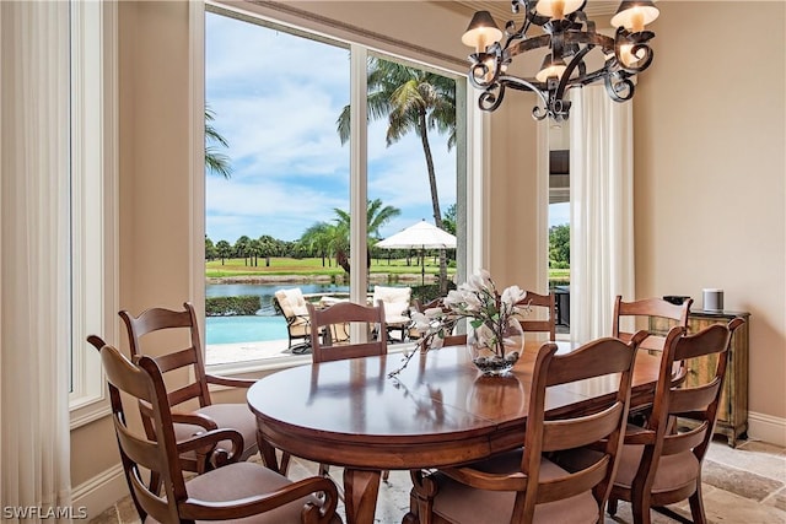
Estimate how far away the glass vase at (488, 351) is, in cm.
210.4
